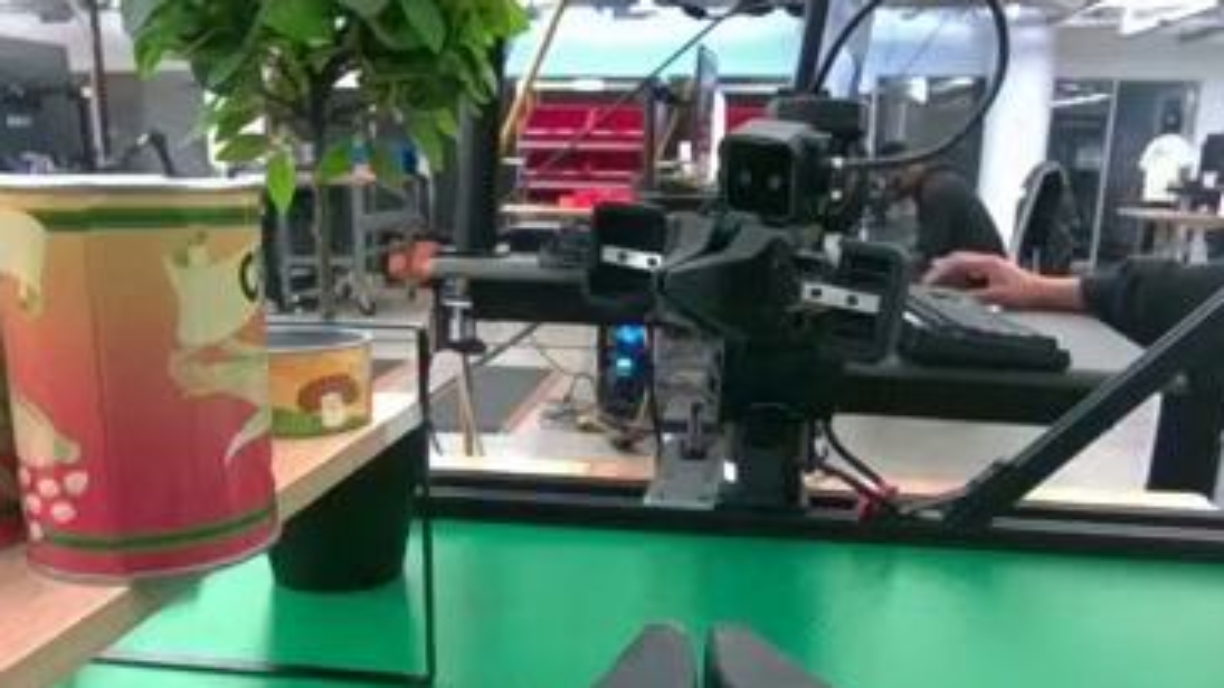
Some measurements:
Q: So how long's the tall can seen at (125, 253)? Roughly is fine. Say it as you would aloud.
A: Nine centimetres
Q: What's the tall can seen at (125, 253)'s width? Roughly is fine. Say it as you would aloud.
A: Six centimetres
